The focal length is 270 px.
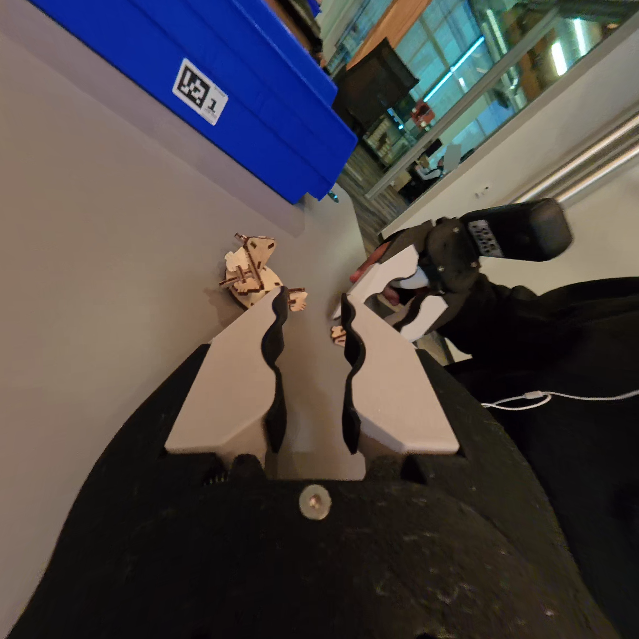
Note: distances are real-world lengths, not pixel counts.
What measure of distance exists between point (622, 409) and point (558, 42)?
14.909 feet

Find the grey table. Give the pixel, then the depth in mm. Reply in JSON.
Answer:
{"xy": [104, 276], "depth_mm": 136}

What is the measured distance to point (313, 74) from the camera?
14.93 inches

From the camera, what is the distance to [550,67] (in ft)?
10.062

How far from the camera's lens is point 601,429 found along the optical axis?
22.2 cm

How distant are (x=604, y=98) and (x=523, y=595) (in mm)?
3547

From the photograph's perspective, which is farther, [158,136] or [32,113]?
[158,136]

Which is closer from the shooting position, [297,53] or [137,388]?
[137,388]

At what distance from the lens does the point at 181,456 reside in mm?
61

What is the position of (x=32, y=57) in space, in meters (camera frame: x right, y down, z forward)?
(-0.188, -0.171, 0.175)

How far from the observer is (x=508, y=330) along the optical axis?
36.9 cm

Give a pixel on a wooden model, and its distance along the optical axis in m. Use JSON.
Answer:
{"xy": [249, 273], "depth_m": 0.171}

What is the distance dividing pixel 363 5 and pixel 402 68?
3885 mm

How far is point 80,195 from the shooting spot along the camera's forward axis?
15.0 centimetres

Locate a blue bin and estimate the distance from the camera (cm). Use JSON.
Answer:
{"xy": [242, 86], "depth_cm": 23.7}

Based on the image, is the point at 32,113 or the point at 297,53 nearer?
the point at 32,113

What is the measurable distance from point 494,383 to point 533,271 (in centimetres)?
274.6

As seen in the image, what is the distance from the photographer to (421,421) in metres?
0.069

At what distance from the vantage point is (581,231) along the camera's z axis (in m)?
2.262

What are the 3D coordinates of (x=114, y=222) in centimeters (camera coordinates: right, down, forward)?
(-11.9, -5.6, 15.6)
